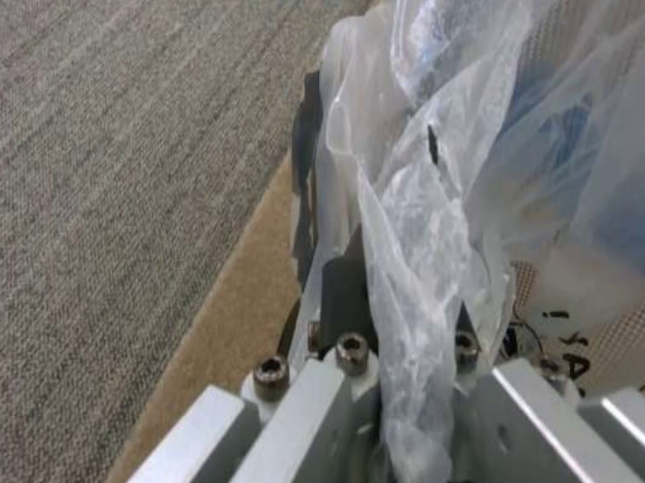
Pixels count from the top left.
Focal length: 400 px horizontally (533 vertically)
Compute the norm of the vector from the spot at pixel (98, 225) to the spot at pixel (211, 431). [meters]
The actual distance between the spot at pixel (98, 225) and the spot at pixel (211, 431) is close to 0.403 m.
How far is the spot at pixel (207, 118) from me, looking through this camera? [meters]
As far as I can tell, the spot at pixel (207, 118) is 0.503 m from the camera.
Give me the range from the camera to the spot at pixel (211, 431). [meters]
In camera coordinates, the spot at pixel (211, 431) has a depth of 0.075 m.
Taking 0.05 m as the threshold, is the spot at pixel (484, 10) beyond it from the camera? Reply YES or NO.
YES.
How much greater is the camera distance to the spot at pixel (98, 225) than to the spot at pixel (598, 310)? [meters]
From the viewpoint, the spot at pixel (98, 225) is farther than the spot at pixel (598, 310) by approximately 0.213 m.
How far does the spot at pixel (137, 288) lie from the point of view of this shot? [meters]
The z-distance from the camera to the spot at pixel (137, 288) is 0.397 m.
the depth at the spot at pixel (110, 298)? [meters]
The camera sees the spot at pixel (110, 298) at a depth of 0.389 m.
